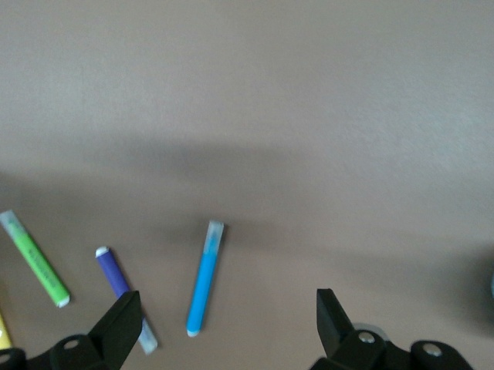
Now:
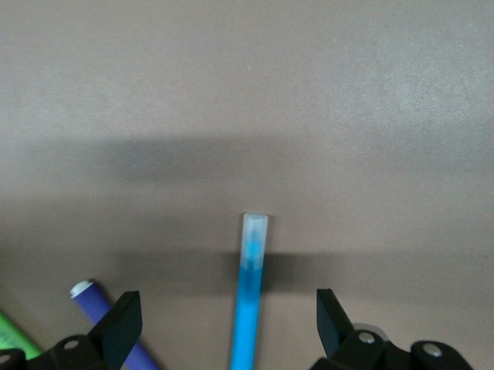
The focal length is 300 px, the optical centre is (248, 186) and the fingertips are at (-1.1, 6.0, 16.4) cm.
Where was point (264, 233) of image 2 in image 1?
[220, 234]
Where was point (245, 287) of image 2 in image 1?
[204, 265]
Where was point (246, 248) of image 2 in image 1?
[207, 242]
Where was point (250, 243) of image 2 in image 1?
[210, 240]
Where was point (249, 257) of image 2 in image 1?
[209, 247]
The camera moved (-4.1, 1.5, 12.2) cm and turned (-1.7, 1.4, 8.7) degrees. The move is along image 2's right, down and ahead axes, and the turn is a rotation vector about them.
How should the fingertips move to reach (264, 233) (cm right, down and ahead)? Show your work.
Same point in image 1: (220, 234)
Lens distortion: small
Without the rotation = (220, 234) rotated by (1.7, -1.4, -8.7) degrees = (220, 229)
Disparity in x = 220 - 264 = -44 px
Pixels from centre = 220 - 248 = -28 px
Depth = (focal length * move right - pixels from centre * move ahead) / disparity = (300 * (-4.1) - (-28) * 12.2) / (-44) = (-1230 - (-341.6)) / (-44) = -888.4 / (-44) = 20.2 cm
Right of the camera = (x - centre x) * depth / focal length = (264 - 248) * 20.2 / 300 = 1.1 cm
Down from the camera = (y - centre y) * depth / focal length = (233 - 186) * 20.2 / 300 = 3.2 cm
From the fingertips = (right, down, depth) - fingertips = (1.1, 3.2, 20.2) - (-1.1, 6.0, 16.4) = (2.2, -2.8, 3.8) cm
Would the fingertips close on that exact spot? no
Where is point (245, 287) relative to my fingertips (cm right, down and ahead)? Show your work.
Same point in image 1: (204, 265)
Lens distortion: small
Without the rotation = (204, 265) rotated by (1.7, -1.4, -8.7) degrees = (209, 262)
Disparity in x = 209 - 245 = -36 px
Pixels from centre = 209 - 248 = -39 px
Depth = (focal length * move right - pixels from centre * move ahead) / disparity = (300 * (-4.1) - (-39) * 12.2) / (-36) = (-1230 - (-475.8)) / (-36) = -754.2 / (-36) = 21.0 cm
Right of the camera = (x - centre x) * depth / focal length = (245 - 248) * 21.0 / 300 = -0.2 cm
Down from the camera = (y - centre y) * depth / focal length = (287 - 186) * 21.0 / 300 = 7.1 cm
From the fingertips = (right, down, depth) - fingertips = (-0.2, 7.1, 21.0) - (-1.1, 6.0, 16.4) = (0.9, 1.1, 4.6) cm
Would the fingertips close on that exact spot? no
